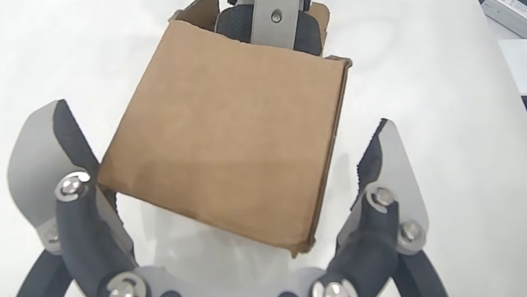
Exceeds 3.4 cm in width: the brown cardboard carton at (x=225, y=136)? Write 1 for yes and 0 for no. 1
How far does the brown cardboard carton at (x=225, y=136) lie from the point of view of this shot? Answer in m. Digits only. 0.109
